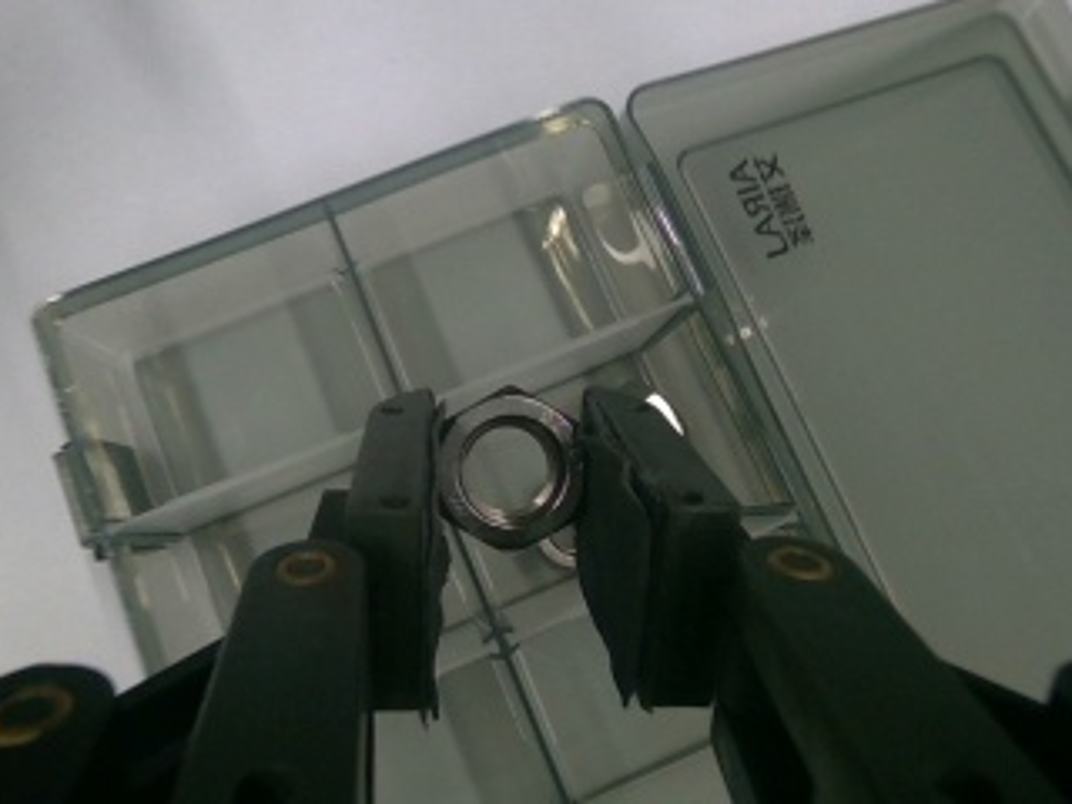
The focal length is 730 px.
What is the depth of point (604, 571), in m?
0.09
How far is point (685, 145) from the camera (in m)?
0.18
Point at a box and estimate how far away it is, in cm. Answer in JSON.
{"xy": [832, 249], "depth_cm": 18.7}
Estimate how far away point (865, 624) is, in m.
0.06
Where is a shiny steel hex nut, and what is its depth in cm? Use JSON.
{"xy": [510, 410], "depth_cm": 9.1}
